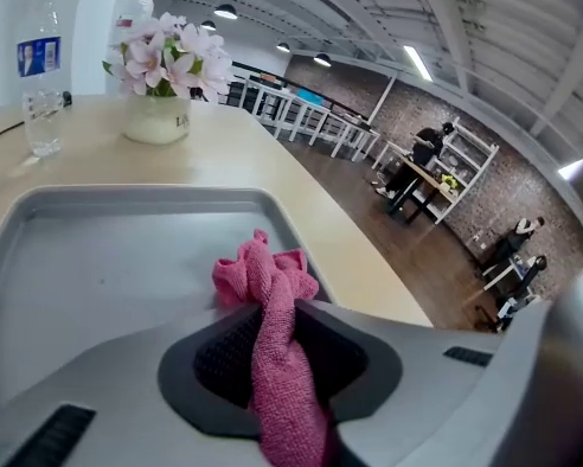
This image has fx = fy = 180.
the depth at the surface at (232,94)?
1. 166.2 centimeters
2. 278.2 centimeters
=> 2
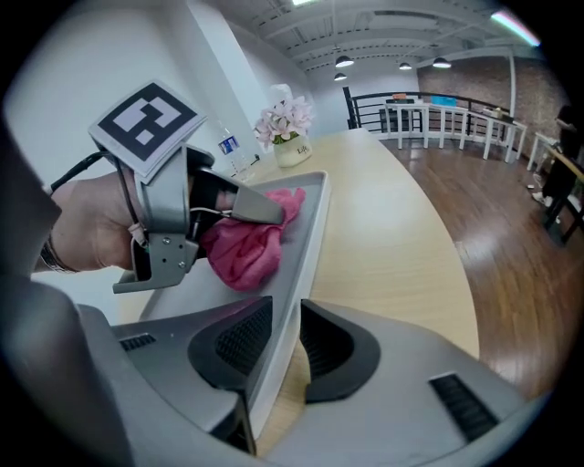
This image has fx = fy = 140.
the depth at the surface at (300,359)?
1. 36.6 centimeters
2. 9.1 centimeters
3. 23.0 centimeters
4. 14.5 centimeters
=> 2
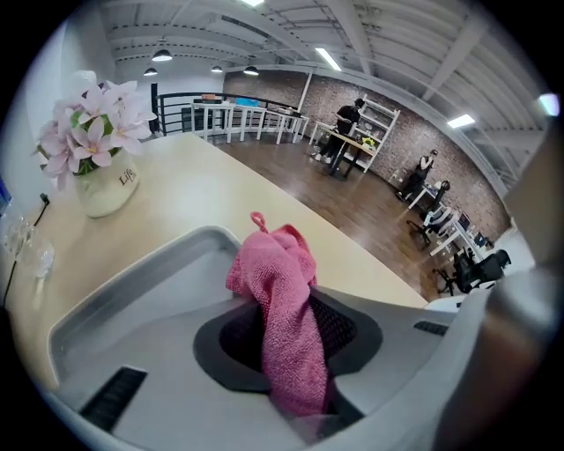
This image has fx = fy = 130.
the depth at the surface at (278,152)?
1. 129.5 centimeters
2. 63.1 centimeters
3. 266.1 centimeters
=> 3
